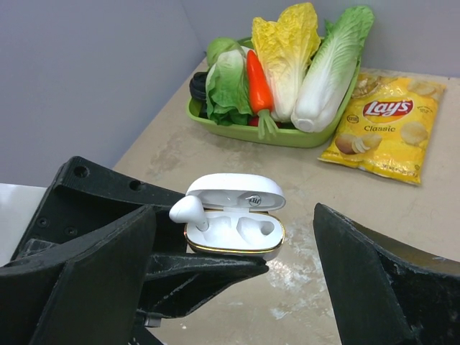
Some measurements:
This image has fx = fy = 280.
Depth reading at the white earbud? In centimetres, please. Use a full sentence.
Judging by eye, the white earbud is 14.4 centimetres from the camera.
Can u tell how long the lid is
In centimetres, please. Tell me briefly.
Physically, the lid is about 4.9 centimetres in length.
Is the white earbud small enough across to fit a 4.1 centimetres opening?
yes
